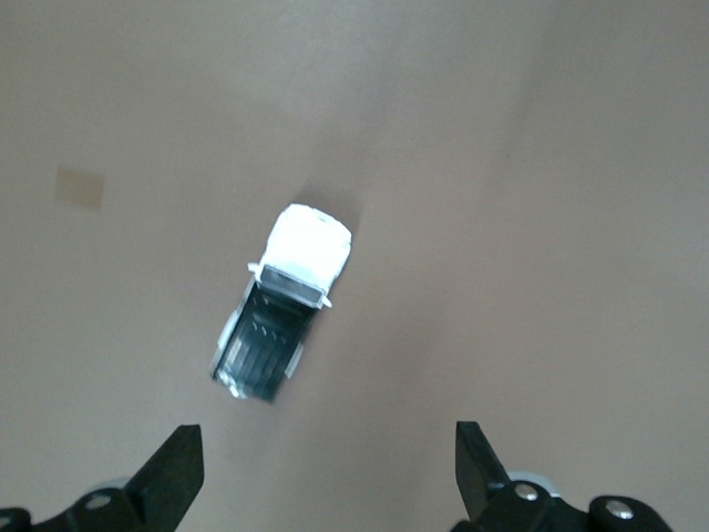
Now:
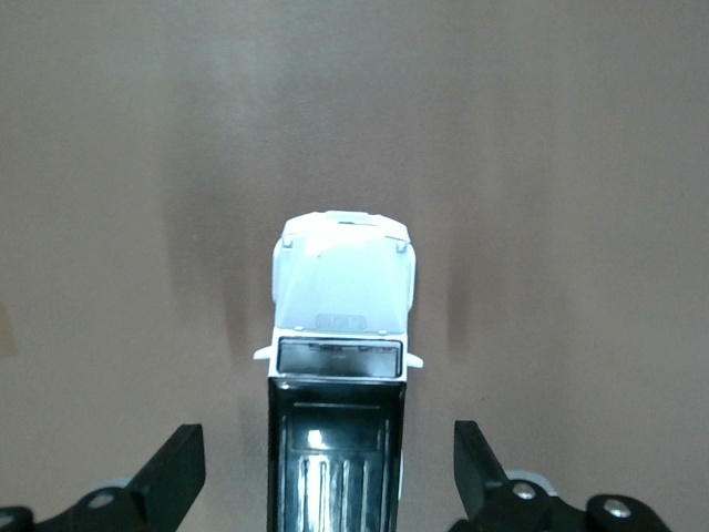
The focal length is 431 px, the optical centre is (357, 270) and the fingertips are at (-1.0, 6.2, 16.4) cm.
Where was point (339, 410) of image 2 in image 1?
[283, 308]
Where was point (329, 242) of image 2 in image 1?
[309, 226]
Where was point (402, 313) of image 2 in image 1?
[330, 278]
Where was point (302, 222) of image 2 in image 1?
[299, 209]
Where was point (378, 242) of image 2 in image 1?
[332, 236]
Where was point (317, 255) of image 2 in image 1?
[299, 231]
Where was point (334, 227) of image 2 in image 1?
[314, 219]
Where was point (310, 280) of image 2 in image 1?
[290, 242]
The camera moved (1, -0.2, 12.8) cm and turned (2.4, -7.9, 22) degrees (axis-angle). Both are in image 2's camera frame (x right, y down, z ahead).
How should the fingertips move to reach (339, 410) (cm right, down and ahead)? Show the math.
Match in image 1: (283, 308)
Lens distortion: small
Without the rotation = (283, 308) rotated by (-2.4, 7.9, -22) degrees = (364, 339)
Parallax in y = 339 − 410 = -71 px
Pixels from centre = 339 − 270 = 69 px
Depth = (focal length × move down − pixels from centre × move ahead) / parallax = (431 × (-0.2) − 69 × 12.8) / (-71) = (-86.2 − 883.2) / (-71) = -969.4 / (-71) = 13.7 cm
Right of the camera = (x − centre x) × depth / focal length = (339 − 357) × 13.7 / 431 = -0.6 cm
Down from the camera = (y − centre y) × depth / focal length = (410 − 270) × 13.7 / 431 = 4.5 cm
Offset = (right, down, depth) − fingertips = (-0.6, 4.5, 13.7) − (-1.0, 6.2, 16.4) = (0.4, -1.7, -2.7) cm
Is that point where the fingertips would close? no
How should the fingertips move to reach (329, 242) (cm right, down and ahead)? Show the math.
Match in image 1: (309, 226)
Lens distortion: small
Without the rotation = (309, 226) rotated by (-2.4, 7.9, -22) degrees = (358, 254)
Parallax in x = 358 − 329 = 29 px
Pixels from centre = 358 − 357 = 1 px
Depth = (focal length × move right − pixels from centre × move ahead) / parallax = (431 × 1 − 1 × 12.8) / 29 = (431 − 12.8) / 29 = 418.2 / 29 = 14.4 cm
Right of the camera = (x − centre x) × depth / focal length = (329 − 357) × 14.4 / 431 = -0.9 cm
Down from the camera = (y − centre y) × depth / focal length = (242 − 270) × 14.4 / 431 = -0.9 cm
Offset = (right, down, depth) − fingertips = (-0.9, -0.9, 14.4) − (-1.0, 6.2, 16.4) = (0.1, -7.1, -2.0) cm
Is that point where the fingertips would close? no
